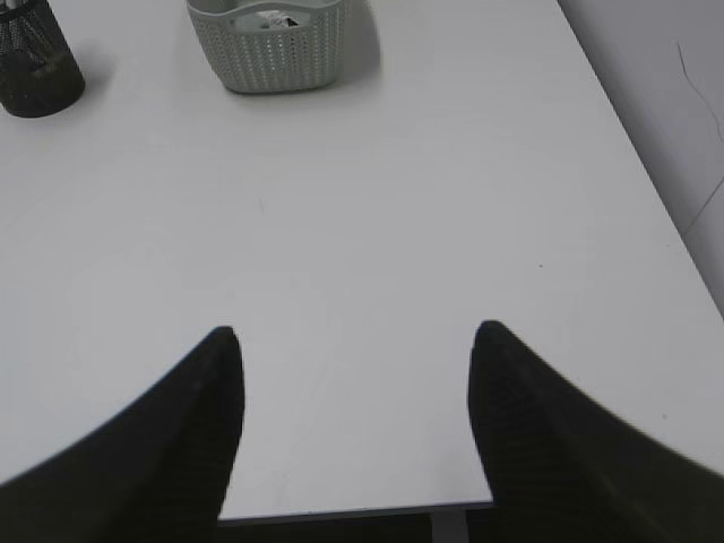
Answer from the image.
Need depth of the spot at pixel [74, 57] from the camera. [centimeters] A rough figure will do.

approximately 54 centimeters

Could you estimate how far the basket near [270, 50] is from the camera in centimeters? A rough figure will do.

approximately 49 centimeters

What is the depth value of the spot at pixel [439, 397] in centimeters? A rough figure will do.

approximately 35 centimeters

